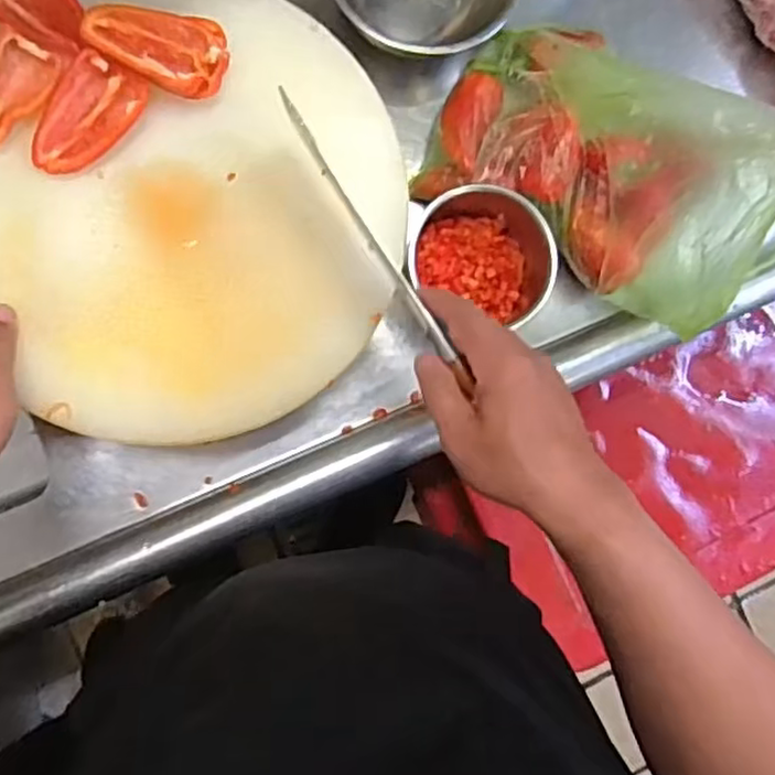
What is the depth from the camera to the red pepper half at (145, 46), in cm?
53.8
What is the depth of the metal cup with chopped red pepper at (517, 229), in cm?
60.3
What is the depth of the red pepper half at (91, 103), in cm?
53.7
